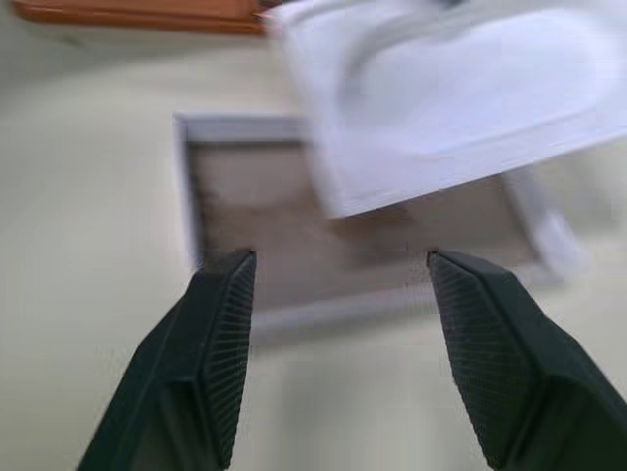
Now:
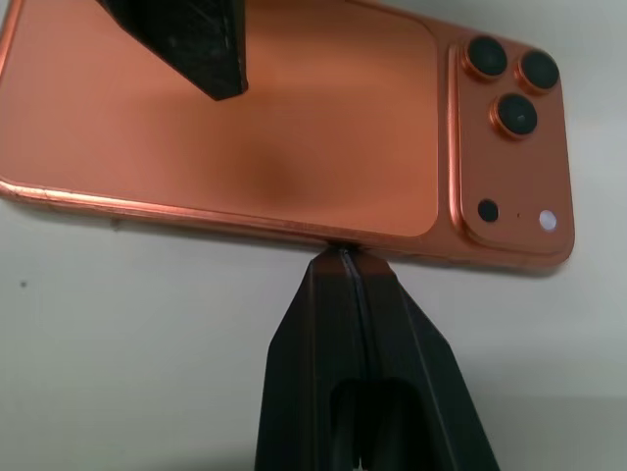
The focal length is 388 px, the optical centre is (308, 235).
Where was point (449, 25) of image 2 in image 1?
out of view
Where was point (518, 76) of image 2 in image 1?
out of view
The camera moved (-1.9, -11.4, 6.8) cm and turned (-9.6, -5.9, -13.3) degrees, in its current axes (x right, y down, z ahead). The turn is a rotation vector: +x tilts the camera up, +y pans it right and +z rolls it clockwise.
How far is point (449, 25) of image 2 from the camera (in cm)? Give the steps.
Same point in image 1: out of view, so can't triangulate
Depth ≈ 11.9 cm
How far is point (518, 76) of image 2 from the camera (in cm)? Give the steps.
Same point in image 1: out of view, so can't triangulate
Depth ≈ 11.5 cm
